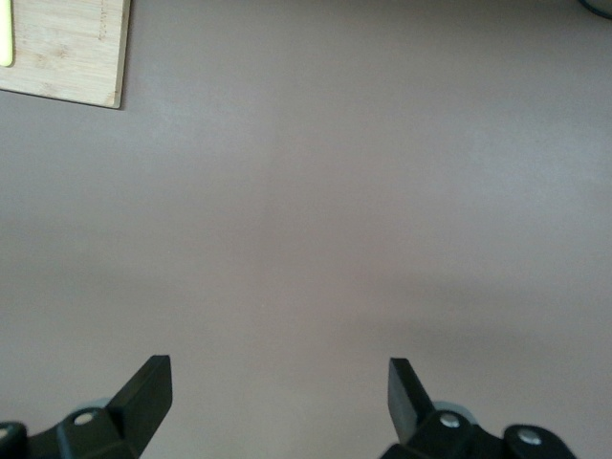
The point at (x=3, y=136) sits 556 mm from the camera.
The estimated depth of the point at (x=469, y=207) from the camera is 555 mm.
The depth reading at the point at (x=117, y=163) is 559 mm.
